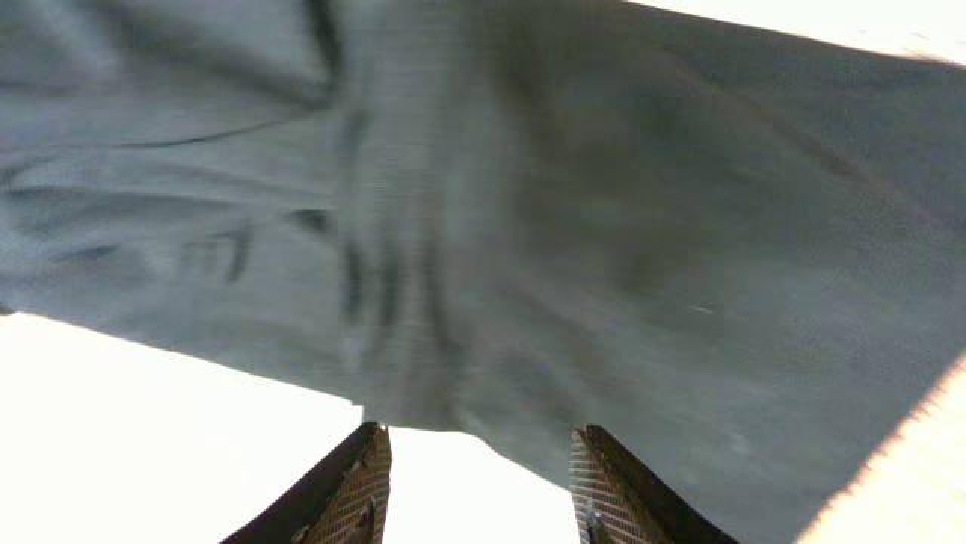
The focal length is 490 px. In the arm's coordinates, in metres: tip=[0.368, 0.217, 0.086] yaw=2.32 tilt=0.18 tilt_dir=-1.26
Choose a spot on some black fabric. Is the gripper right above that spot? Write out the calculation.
Black fabric: pixel (518, 219)
Spot straight below the gripper: (519, 280)
Gap right in the image ≈ -0.001 m
Gap up in the image ≈ 0.022 m
Image right, in the arm's axes = (cos(yaw), sin(yaw)) = (cos(2.32), sin(2.32)) = (-0.681, 0.732)
Image up, in the arm's axes = (-sin(yaw), cos(yaw)) = (-0.732, -0.681)
Move = gap right * image right + gap up * image up = -0.001 * (-0.681, 0.732) + 0.022 * (-0.732, -0.681) = (-0.015, -0.016) m
New position = tip + move = (0.368, 0.217) + (-0.015, -0.016) = (0.353, 0.201) m
Distance to move = sqrt((-0.015)^2 + (-0.016)^2) = 0.022 m
Lined up (within 0.02 m)? 0.022 >= 0.02, so no
